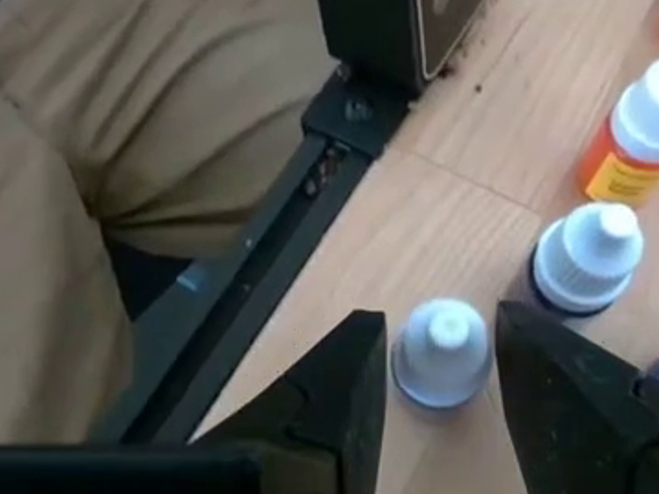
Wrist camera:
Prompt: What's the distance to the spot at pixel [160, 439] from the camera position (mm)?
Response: 136mm.

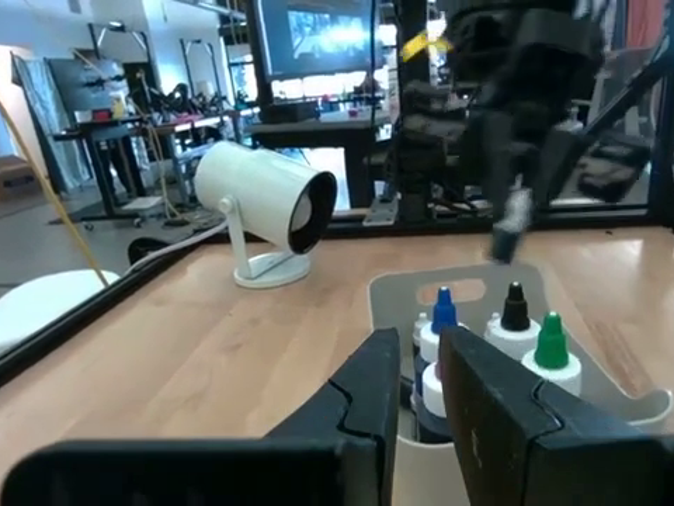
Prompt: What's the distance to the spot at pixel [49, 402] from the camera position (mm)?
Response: 421mm.

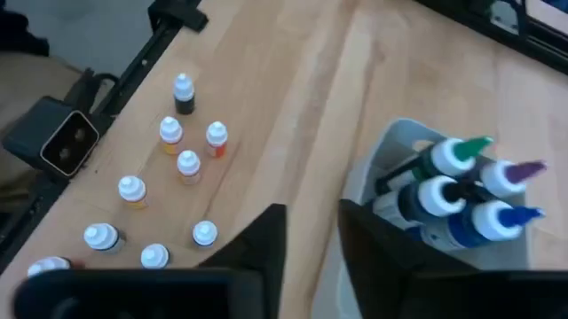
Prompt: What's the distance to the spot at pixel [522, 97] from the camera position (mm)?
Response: 430mm.

